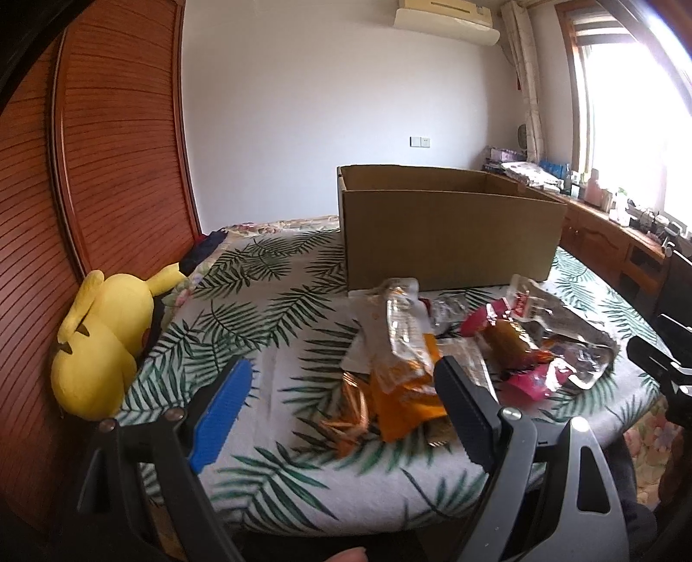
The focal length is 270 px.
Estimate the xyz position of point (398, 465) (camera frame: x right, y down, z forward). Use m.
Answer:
(0.035, 0.113, 0.139)

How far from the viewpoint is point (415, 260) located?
28.8 cm

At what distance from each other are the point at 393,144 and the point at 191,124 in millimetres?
1695

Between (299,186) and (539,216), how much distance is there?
78.49 inches

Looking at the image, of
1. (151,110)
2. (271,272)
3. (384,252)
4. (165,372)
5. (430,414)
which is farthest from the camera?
(151,110)

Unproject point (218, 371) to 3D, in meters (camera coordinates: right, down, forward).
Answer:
(-0.114, 0.076, 0.213)

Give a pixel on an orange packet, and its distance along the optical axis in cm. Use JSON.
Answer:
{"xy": [402, 389], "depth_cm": 16.7}

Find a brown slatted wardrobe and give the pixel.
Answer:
(108, 151)

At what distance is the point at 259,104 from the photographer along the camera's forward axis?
1629 mm

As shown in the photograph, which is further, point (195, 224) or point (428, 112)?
point (428, 112)

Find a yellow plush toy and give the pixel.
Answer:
[100, 341]

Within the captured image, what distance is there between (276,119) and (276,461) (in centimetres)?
216.6

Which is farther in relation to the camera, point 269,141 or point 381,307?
point 269,141

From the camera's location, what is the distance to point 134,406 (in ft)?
0.544

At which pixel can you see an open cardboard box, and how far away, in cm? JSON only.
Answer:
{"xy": [450, 233], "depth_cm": 27.0}

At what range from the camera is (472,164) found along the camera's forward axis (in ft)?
6.412

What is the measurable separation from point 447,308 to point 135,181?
1011mm

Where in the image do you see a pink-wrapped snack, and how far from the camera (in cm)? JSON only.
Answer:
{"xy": [514, 341], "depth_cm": 18.7}

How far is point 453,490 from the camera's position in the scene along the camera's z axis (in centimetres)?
11.6

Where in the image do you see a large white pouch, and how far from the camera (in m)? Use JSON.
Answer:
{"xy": [545, 311], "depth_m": 0.229}

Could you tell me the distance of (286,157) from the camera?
188.5cm

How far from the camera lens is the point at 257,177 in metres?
1.943

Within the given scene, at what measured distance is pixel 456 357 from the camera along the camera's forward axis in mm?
192
